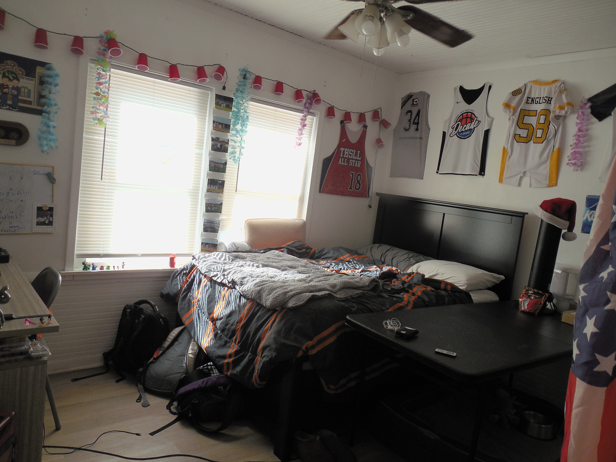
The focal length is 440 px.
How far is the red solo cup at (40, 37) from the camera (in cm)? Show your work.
Opposite edges: (41, 28), (41, 48)
Real span ≈ 11.2 cm
Apparent span = 48 - 28 = 20 px
Distance from the camera = focal length * real span / apparent span = 440 * 11.2 / 20 = 246.4 cm
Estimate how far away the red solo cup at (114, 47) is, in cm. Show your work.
Opposite edges: (109, 38), (118, 56)
Real span ≈ 13.2 cm
Apparent span = sqrt((118 - 109)^2 + (56 - 38)^2) = 20 px
Distance from the camera = focal length * real span / apparent span = 440 * 13.2 / 20 = 290.4 cm
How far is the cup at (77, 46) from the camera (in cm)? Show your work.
Opposite edges: (77, 35), (77, 55)
Real span ≈ 11.6 cm
Apparent span = 55 - 35 = 20 px
Distance from the camera = focal length * real span / apparent span = 440 * 11.6 / 20 = 255.2 cm
